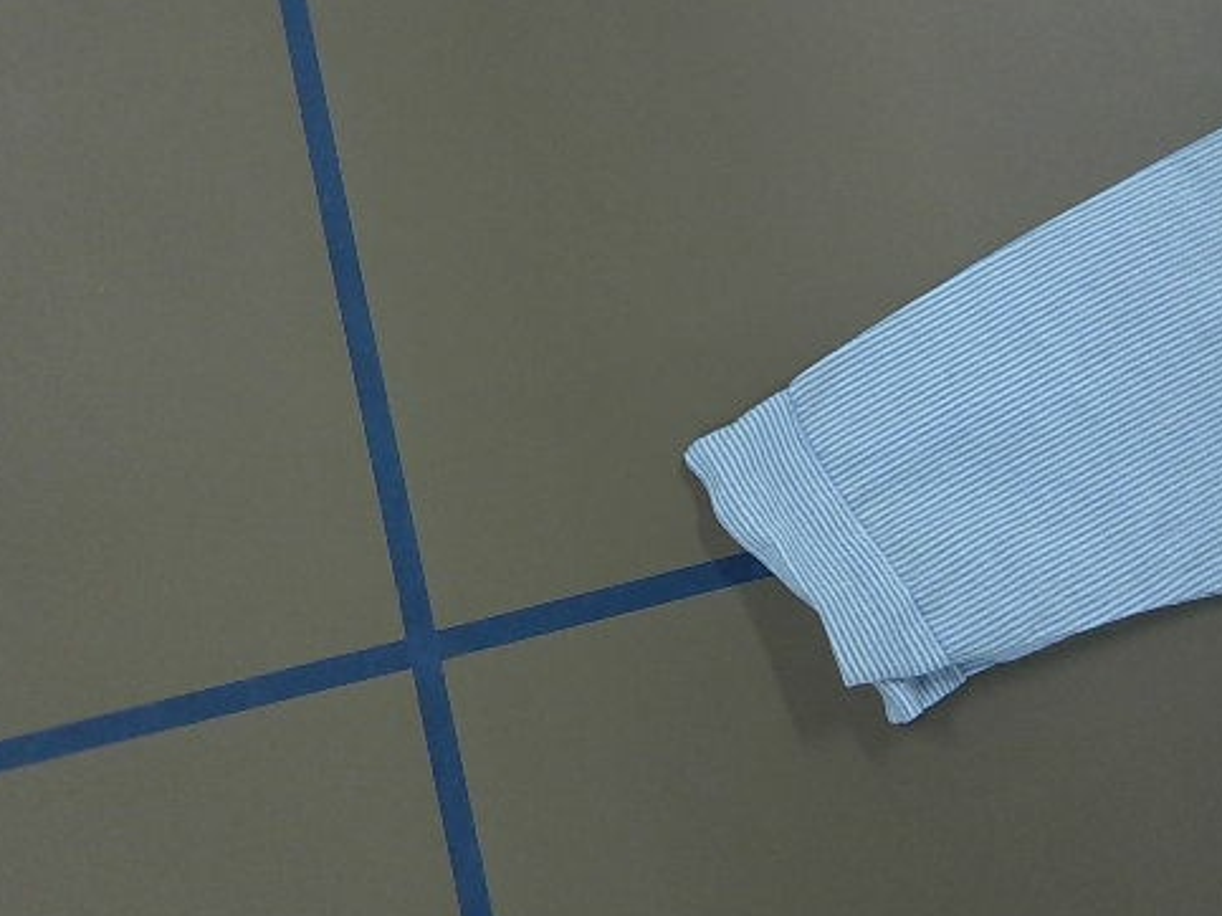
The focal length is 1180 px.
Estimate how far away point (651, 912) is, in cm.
38.2
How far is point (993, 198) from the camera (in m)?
0.43
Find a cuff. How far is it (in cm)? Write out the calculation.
Position in the image: (838, 568)
Endpoints: (730, 424), (923, 712)
Size in the image = √((923 − 730)² + (712 − 424)²) = 347 px
Physical size ≈ 11.4 cm
Depth = focal length × physical size ÷ size in the image = 1180 × 11.4 ÷ 347 = 38.8 cm
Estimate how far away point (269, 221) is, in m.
0.43
